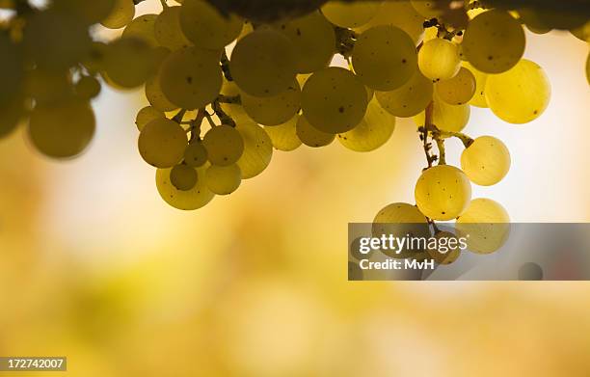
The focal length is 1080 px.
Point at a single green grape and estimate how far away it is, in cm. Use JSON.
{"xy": [264, 63], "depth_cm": 24.1}
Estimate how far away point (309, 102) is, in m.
0.28
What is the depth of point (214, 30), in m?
0.26
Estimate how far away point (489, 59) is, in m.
0.26
